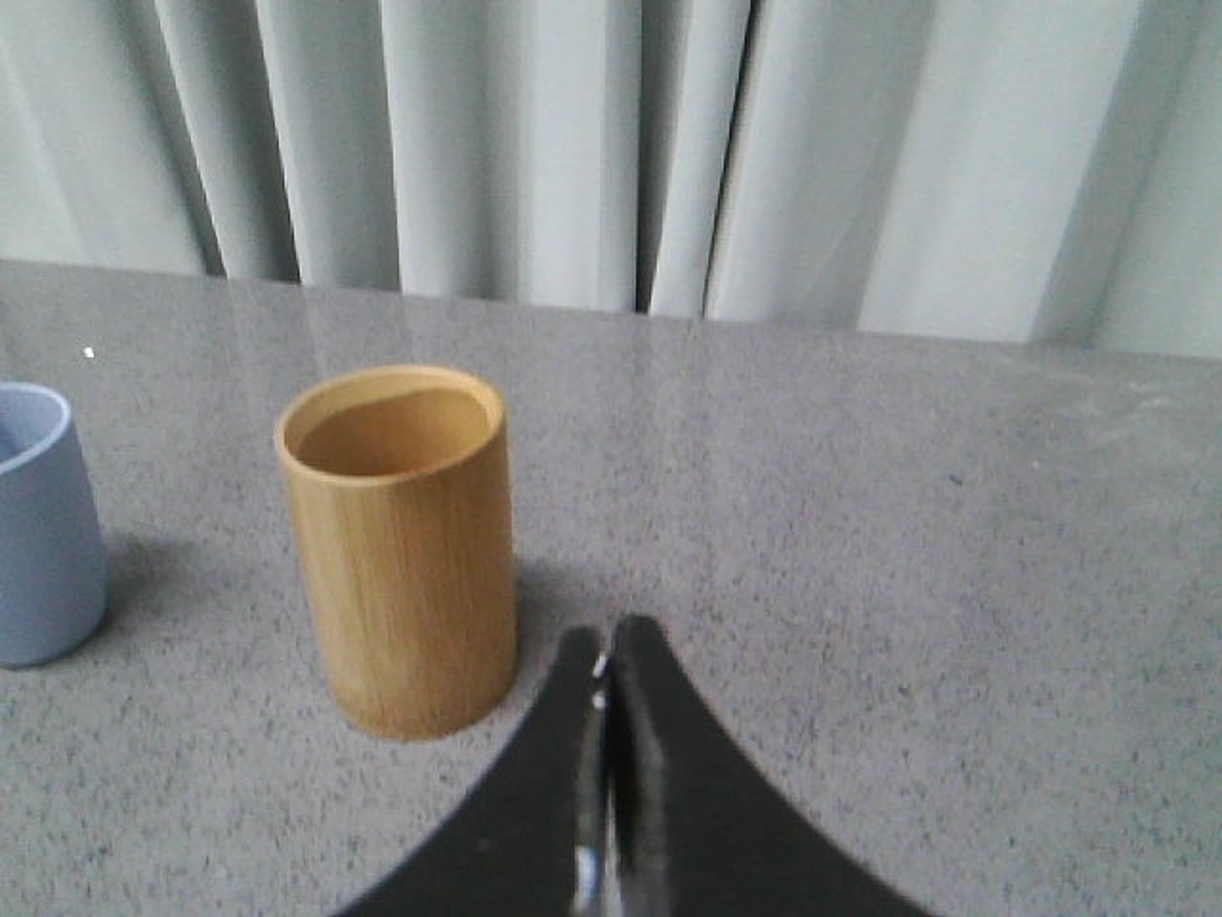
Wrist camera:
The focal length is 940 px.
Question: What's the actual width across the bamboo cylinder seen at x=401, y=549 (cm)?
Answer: 7.6 centimetres

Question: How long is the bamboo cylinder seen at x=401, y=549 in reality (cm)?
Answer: 14.5 centimetres

